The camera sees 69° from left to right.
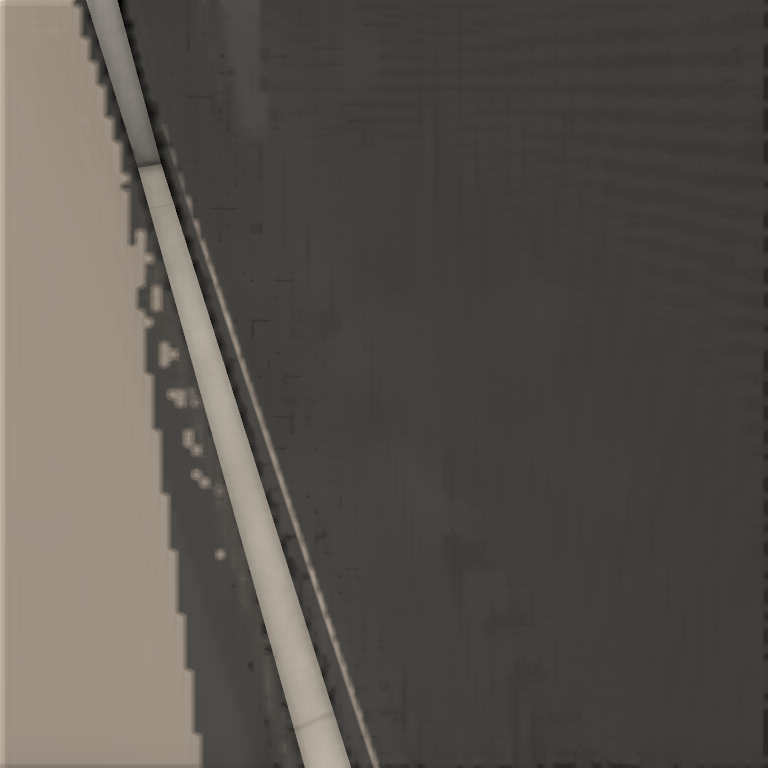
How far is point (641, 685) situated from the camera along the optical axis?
6.5 cm

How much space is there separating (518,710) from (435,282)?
8.1 centimetres

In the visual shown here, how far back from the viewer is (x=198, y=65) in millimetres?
274

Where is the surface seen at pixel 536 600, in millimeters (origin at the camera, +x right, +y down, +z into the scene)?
(23, 33, 84)

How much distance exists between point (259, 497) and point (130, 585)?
3.052 ft

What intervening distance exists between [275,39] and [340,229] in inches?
2.00

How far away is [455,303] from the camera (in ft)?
0.271

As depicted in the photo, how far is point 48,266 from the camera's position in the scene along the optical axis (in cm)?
11.1

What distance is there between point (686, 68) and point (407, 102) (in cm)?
4.8

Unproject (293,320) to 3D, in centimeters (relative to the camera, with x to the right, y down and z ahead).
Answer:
(-3.5, -2.5, 21.9)

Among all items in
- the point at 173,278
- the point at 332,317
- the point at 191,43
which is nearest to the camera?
the point at 332,317

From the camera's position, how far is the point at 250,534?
3.155 feet

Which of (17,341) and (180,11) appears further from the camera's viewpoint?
(180,11)

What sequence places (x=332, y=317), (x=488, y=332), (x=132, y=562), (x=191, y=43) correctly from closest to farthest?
(x=488, y=332) → (x=132, y=562) → (x=332, y=317) → (x=191, y=43)

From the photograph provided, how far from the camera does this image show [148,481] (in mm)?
157

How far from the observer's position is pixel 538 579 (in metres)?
0.082

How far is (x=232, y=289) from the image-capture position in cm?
44.9

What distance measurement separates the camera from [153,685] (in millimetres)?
98

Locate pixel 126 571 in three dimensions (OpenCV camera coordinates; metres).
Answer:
(-0.047, 0.034, 0.102)

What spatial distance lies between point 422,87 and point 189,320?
1217 millimetres

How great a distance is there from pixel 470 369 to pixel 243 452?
101.0cm

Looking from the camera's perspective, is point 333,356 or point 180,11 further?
point 180,11

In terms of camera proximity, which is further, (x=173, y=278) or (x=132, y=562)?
(x=173, y=278)
